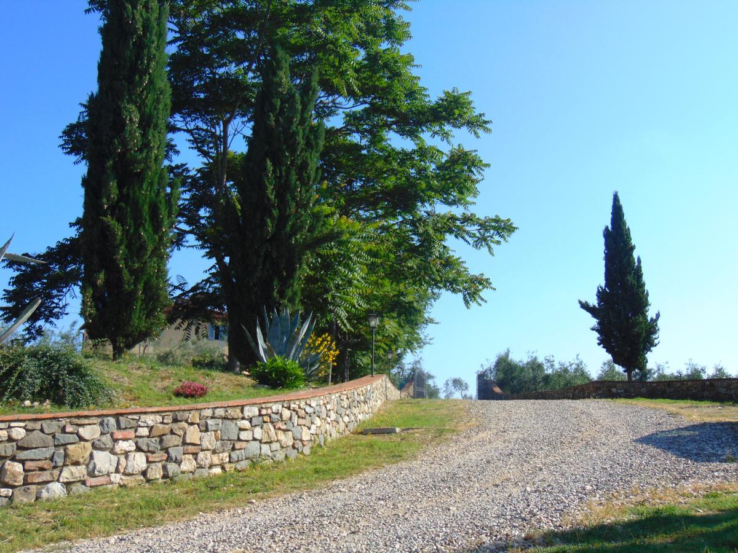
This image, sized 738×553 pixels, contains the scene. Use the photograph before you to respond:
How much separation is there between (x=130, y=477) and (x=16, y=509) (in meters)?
1.45

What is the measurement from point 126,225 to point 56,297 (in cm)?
606

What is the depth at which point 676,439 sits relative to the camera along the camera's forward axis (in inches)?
443

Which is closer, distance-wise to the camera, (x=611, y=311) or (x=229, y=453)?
(x=229, y=453)

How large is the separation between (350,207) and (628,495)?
16272mm

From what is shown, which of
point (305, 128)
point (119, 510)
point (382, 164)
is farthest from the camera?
point (382, 164)

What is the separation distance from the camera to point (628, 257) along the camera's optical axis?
29.8 meters

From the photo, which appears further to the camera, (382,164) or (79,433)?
(382,164)

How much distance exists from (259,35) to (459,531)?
16.0m

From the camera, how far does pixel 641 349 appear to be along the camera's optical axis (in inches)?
1149

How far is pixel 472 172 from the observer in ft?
69.5

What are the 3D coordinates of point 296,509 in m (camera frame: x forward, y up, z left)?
(7.46, -2.86, 0.89)

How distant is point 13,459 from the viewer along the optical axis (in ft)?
24.3

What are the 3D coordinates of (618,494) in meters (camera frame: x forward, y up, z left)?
(7.39, -2.65, -3.04)

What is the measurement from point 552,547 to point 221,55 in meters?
17.1

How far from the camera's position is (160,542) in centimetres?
630

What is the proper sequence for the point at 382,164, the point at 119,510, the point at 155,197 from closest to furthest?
the point at 119,510
the point at 155,197
the point at 382,164

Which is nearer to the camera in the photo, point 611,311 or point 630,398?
point 630,398

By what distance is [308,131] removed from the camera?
16.2 meters

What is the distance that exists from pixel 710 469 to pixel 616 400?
11.9m

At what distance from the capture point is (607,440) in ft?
37.7

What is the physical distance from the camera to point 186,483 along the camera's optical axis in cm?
863

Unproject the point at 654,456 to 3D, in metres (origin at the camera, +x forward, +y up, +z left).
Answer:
(9.73, -2.88, -4.56)
